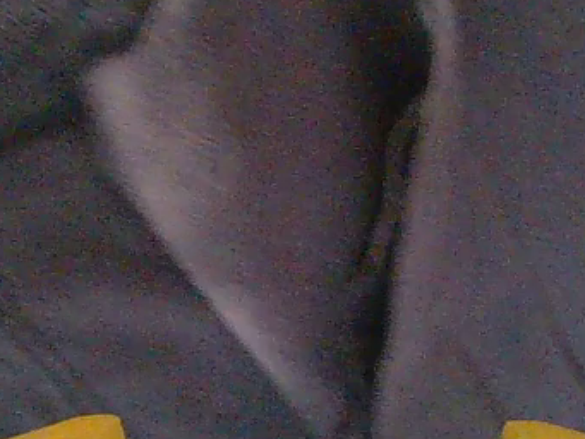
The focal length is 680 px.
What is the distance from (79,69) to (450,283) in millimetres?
102

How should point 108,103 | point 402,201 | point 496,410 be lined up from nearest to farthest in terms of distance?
point 108,103 → point 402,201 → point 496,410

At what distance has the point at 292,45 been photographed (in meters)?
0.149

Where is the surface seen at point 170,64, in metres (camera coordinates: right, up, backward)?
(-0.026, 0.033, -0.144)

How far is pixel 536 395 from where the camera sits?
186mm

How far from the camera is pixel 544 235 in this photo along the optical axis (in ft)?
0.579

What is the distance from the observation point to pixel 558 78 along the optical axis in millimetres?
168

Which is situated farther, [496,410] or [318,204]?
[496,410]

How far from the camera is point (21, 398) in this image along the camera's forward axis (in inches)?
5.90

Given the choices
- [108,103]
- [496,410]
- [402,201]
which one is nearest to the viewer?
[108,103]

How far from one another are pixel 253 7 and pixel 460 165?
63 millimetres

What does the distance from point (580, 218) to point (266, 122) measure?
3.50 inches

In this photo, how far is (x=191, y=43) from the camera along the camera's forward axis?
5.67 inches

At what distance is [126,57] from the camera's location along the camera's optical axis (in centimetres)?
14.1

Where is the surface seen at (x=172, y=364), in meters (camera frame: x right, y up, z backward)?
(-0.028, -0.033, -0.157)

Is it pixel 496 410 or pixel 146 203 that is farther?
pixel 496 410

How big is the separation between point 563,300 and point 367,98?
7.9 centimetres

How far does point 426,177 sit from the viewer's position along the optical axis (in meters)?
0.164

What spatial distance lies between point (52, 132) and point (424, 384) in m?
0.110

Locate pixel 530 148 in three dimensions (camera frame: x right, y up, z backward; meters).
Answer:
(0.060, 0.018, -0.170)

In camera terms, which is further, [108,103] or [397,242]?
[397,242]

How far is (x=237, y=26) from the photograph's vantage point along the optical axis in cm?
14.6

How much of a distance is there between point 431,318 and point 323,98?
63 mm
